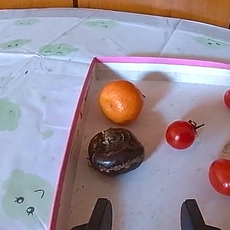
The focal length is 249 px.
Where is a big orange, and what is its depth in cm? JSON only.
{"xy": [121, 100], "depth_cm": 21.8}
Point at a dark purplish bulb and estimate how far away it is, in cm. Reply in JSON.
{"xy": [115, 151], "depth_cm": 18.7}
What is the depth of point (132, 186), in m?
0.20
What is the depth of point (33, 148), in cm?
22.2
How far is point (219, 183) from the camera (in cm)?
18.3
